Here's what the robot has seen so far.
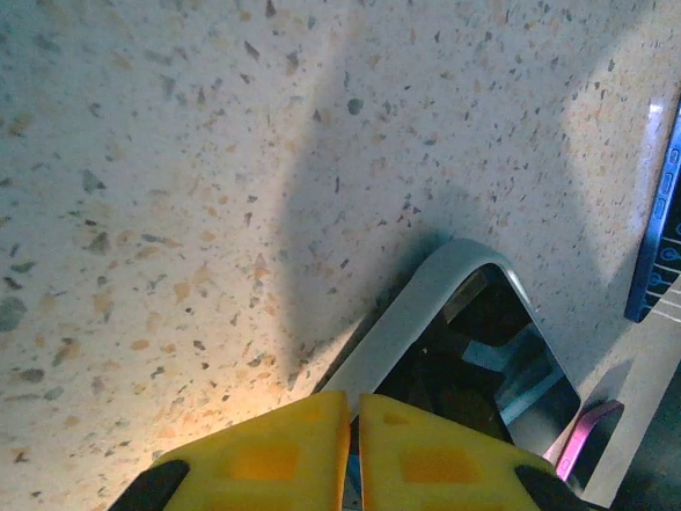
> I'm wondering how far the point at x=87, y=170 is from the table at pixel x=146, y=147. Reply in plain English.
Close to 0.8 centimetres.
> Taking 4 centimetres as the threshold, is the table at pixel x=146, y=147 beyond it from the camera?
Yep.
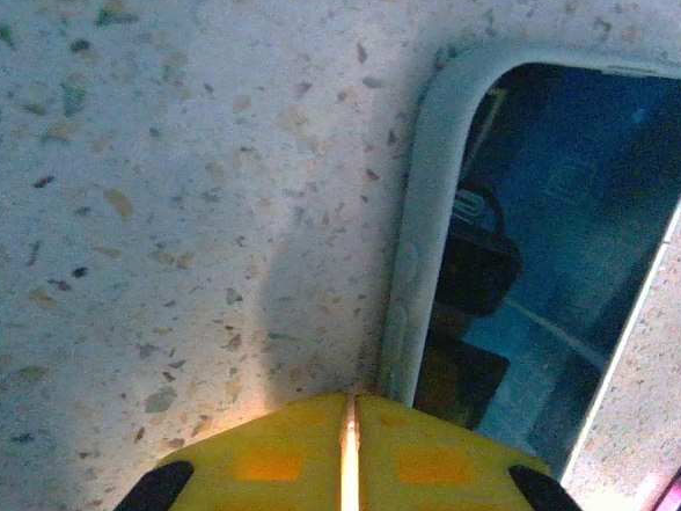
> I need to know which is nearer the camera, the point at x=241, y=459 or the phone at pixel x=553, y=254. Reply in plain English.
The point at x=241, y=459.
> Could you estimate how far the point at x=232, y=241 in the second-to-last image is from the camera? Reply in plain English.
The camera is 7.6 centimetres from the point at x=232, y=241 in the second-to-last image.
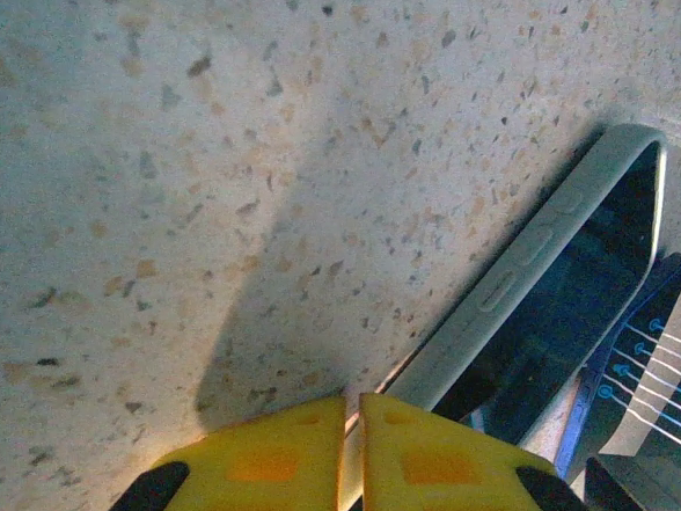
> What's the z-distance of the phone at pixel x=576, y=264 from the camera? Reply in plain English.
The depth is 11.9 centimetres.
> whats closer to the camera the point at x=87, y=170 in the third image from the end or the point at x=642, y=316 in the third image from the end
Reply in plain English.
The point at x=87, y=170 in the third image from the end.
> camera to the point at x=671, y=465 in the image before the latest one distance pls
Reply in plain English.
It's roughly 24.5 centimetres from the lens.
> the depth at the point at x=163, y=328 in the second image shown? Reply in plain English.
Estimated at 6.6 centimetres.
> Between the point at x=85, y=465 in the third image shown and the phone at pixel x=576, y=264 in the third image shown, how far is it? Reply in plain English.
Looks like 11.6 centimetres.
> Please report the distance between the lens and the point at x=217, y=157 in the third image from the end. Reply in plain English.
Maybe 6.9 centimetres.
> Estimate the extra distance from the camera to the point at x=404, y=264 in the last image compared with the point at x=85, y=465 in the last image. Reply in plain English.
The point at x=404, y=264 in the last image is 2.6 centimetres farther back.
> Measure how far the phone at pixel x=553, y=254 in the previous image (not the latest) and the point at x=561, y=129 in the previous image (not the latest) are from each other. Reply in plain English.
Best guess: 2.9 centimetres.
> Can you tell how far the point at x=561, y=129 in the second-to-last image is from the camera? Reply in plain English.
Roughly 8.6 centimetres.
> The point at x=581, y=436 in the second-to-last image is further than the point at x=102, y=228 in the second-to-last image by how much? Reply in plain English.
Estimated 6.9 centimetres.
